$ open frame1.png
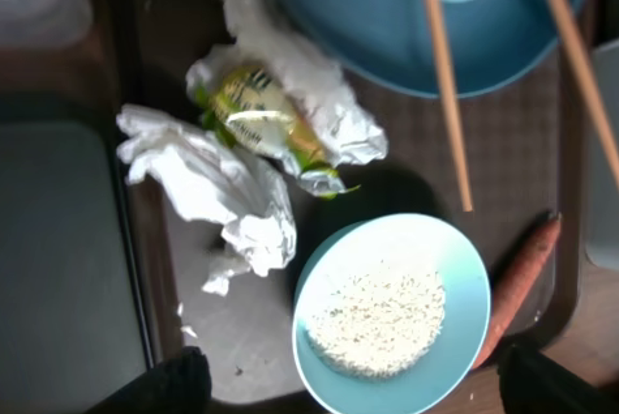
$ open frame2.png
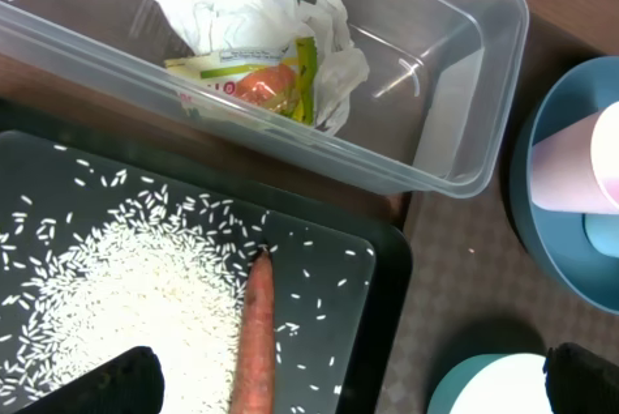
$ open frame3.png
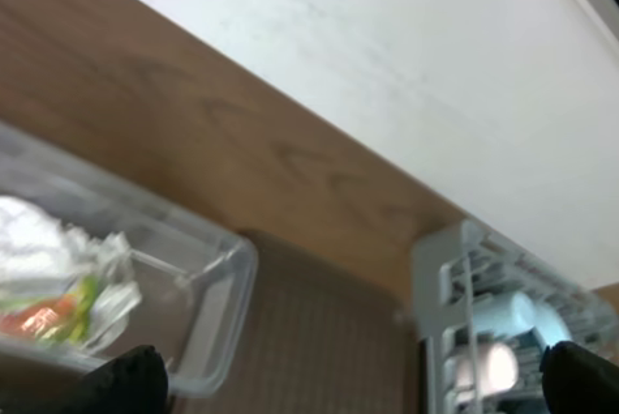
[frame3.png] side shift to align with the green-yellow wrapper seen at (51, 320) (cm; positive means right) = -21.8
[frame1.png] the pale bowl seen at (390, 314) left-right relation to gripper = right
